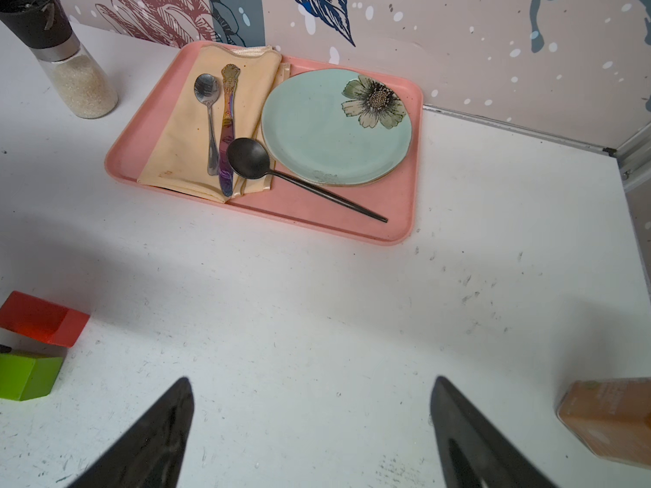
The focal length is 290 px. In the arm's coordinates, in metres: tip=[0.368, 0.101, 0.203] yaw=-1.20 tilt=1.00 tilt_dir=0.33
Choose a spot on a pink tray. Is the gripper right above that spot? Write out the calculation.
Pink tray: at (287, 204)
Where the gripper would land: (302, 403)
Error right in the image: about -0.023 m
Error up in the image: about 0.195 m
Image right, in the arm's axes = (cos(yaw), sin(yaw)) = (cos(-1.20), sin(-1.20)) = (0.362, -0.932)
Image up, in the arm's axes = (-sin(yaw), cos(yaw)) = (0.932, 0.362)
Move = error right * image right + error up * image up = -0.023 * (0.362, -0.932) + 0.195 * (0.932, 0.362) = (0.173, 0.092) m
Target = tip + move = (0.368, 0.101) + (0.173, 0.092) = (0.541, 0.193) m
Distance to move = sqrt(0.173^2 + 0.092^2) = 0.196 m
Lined up (within 0.02 m)? 0.196 >= 0.02, so no
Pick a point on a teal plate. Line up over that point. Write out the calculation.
Teal plate: at (330, 112)
Where the gripper would land: (302, 403)
Error right in the image: about 0.031 m
Error up in the image: about 0.333 m
Image right, in the arm's axes = (cos(yaw), sin(yaw)) = (cos(-1.20), sin(-1.20)) = (0.362, -0.932)
Image up, in the arm's axes = (-sin(yaw), cos(yaw)) = (0.932, 0.362)
Move = error right * image right + error up * image up = 0.031 * (0.362, -0.932) + 0.333 * (0.932, 0.362) = (0.322, 0.092) m
Target = tip + move = (0.368, 0.101) + (0.322, 0.092) = (0.690, 0.193) m
Distance to move = sqrt(0.322^2 + 0.092^2) = 0.335 m
Already lined up (within 0.02 m)? 0.335 >= 0.02, so no
